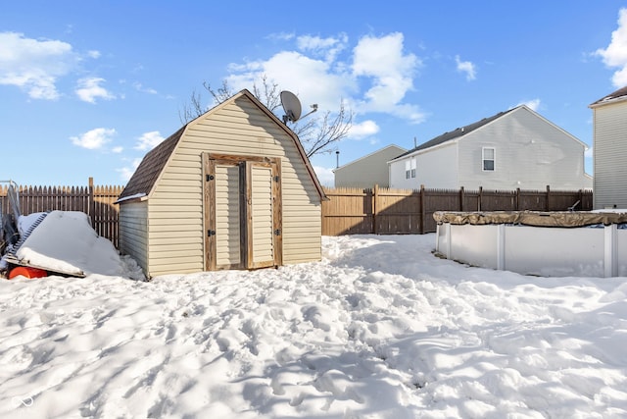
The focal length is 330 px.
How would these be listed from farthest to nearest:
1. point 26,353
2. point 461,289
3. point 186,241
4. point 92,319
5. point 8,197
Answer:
point 8,197 → point 186,241 → point 461,289 → point 92,319 → point 26,353

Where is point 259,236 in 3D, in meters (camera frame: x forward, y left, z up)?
(7.91, 1.30, -0.66)

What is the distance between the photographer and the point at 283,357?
338 centimetres

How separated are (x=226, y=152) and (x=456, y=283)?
18.1ft

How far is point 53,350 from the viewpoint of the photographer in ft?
11.8

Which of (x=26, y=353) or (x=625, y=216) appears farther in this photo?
(x=625, y=216)

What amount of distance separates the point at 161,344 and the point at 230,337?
751 mm

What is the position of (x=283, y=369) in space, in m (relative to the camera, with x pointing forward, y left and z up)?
(3.15, 0.28, -1.52)

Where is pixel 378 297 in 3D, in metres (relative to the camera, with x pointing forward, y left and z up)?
(5.02, -0.99, -1.34)

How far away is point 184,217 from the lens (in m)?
7.25

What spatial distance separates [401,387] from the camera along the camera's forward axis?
109 inches

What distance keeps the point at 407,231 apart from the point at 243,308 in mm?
11339

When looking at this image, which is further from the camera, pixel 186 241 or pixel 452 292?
pixel 186 241

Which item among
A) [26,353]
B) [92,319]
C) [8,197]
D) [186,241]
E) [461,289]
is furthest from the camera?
[8,197]

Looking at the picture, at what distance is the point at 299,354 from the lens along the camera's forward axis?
343 cm

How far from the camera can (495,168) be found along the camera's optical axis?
1952cm

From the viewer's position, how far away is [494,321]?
13.5 ft

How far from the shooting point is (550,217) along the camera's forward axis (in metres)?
6.21

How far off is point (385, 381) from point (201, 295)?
11.9ft

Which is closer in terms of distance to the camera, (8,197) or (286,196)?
(286,196)

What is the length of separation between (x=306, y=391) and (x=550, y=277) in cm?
558

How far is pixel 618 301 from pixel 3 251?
1271cm

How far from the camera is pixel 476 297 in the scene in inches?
195
